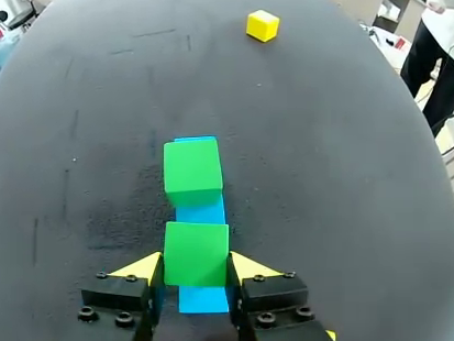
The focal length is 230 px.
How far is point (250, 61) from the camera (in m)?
0.245
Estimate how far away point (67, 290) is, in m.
0.147
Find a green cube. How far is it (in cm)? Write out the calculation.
Location: (197, 253)
Opposite edges: (163, 253), (228, 257)
Span in pixels = √((228 − 163)² + (257 − 253)²) = 65 px
True span ≈ 3.2 cm
Distance from the camera = focal length × true span / span in pixels = 230 × 3.2 / 65 = 11.3 cm
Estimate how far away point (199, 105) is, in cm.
21.7
